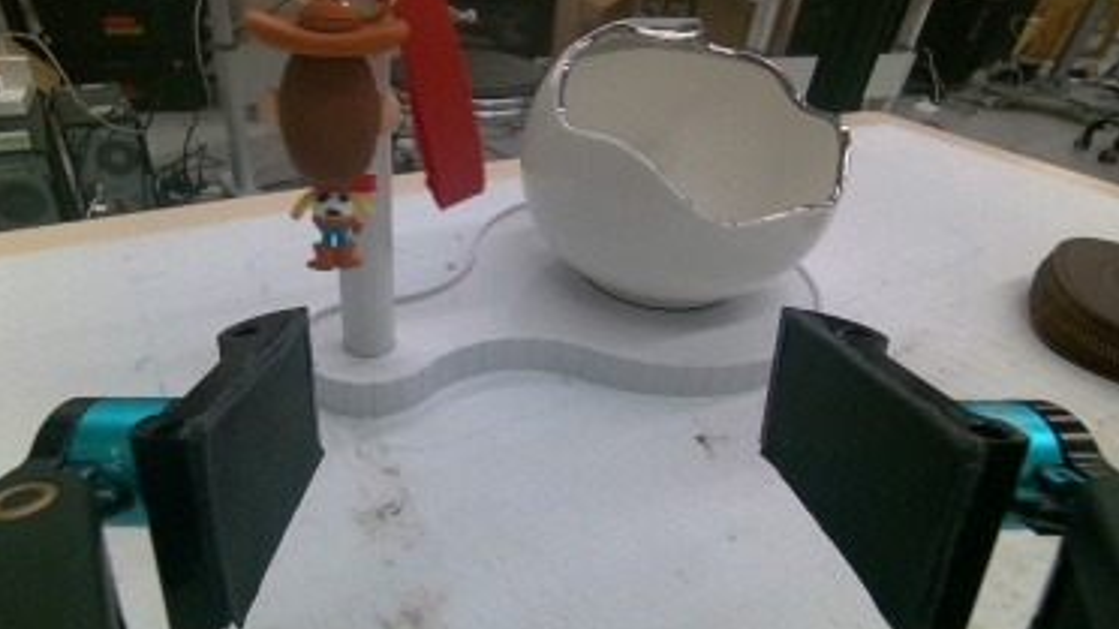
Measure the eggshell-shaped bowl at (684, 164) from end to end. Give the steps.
Physical size ≈ 12.5 cm
Edge pixels: (540, 95), (814, 245)
Size in pixels = sqrt((814 - 540)^2 + (245 - 95)^2) = 312 px
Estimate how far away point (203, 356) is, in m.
0.259
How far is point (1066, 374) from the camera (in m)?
0.303
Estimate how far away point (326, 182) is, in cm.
17.5
